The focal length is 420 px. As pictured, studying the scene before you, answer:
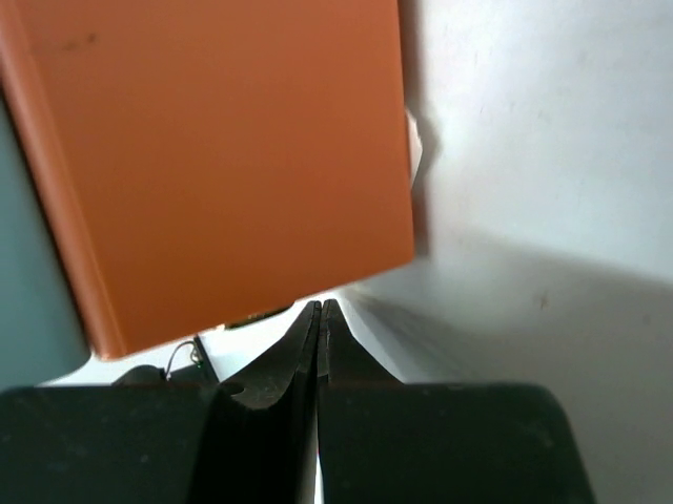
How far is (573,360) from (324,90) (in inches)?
2.78

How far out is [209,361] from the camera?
72.4 cm

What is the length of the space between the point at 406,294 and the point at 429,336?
0.045ft

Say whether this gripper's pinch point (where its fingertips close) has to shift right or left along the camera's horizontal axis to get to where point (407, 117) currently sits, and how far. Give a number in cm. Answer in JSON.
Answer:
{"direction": "right", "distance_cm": 2.1}

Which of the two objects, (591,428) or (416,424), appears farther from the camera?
(591,428)

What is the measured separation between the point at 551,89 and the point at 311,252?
53 mm

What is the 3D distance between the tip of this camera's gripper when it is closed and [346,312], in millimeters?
17

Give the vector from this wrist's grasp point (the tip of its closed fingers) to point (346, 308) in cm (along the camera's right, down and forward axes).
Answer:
(0.8, 0.2, 1.3)

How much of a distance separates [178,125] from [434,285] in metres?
0.07

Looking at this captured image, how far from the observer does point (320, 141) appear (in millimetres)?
84

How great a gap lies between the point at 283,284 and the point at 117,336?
32mm

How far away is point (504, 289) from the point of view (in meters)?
0.09

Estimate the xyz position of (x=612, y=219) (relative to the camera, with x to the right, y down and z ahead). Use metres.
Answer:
(0.043, -0.006, 0.065)

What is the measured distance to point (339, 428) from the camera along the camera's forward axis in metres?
0.03

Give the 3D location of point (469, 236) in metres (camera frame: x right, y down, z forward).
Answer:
(0.030, -0.004, 0.094)

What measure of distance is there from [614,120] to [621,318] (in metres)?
0.03

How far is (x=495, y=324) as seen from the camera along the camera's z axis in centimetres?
9.4

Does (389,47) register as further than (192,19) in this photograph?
Yes

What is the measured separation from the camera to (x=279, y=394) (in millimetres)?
68

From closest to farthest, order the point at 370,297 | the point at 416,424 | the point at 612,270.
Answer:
the point at 416,424 → the point at 612,270 → the point at 370,297

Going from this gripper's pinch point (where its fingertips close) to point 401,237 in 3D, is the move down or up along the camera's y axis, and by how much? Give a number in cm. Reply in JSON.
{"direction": "up", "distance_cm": 2.3}

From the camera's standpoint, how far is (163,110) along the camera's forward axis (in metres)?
0.07

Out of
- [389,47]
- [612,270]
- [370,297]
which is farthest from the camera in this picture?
[370,297]

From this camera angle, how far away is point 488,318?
0.312ft

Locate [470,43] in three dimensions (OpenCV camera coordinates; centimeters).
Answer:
(2.6, -4.2, 8.1)

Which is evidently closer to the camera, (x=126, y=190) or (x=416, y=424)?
(x=416, y=424)

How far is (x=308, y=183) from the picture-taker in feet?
0.28
